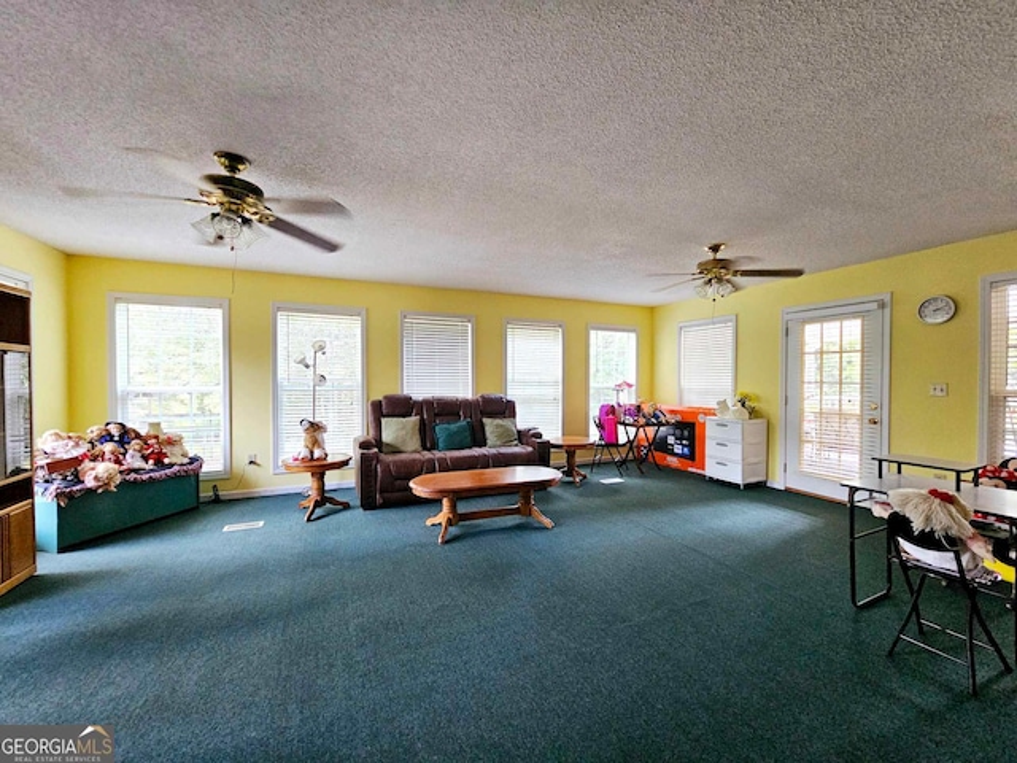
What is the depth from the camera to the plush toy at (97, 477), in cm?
350.8
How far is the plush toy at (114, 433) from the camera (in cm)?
394.9
